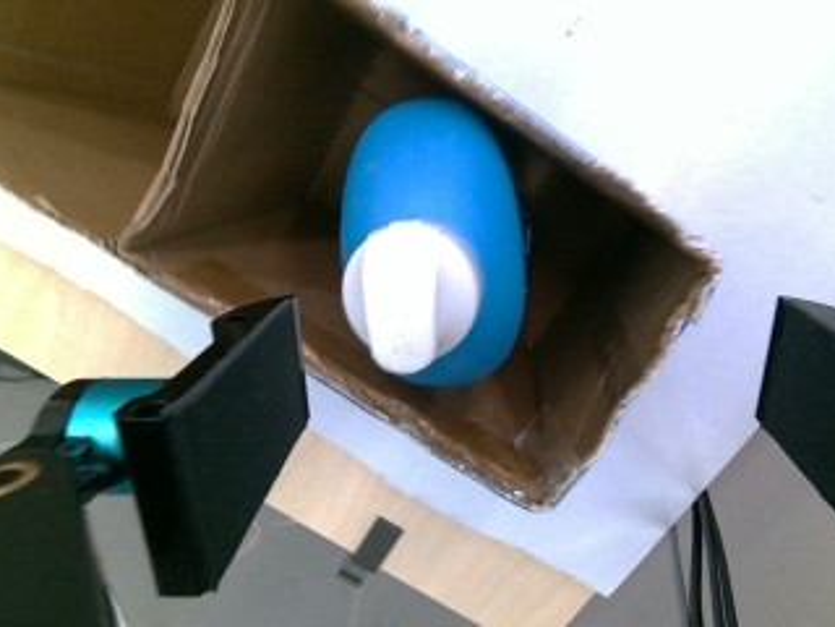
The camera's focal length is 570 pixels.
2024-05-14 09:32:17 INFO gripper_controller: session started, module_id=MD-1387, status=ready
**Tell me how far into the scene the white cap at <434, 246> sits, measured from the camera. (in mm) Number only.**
126

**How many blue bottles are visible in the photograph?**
One.

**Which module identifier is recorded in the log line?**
The recorded module identifier is MD-1387.

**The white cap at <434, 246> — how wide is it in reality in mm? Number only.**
32

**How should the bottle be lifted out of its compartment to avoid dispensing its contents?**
Grip its body without pressing the top.

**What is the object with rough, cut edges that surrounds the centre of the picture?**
A cardboard box.

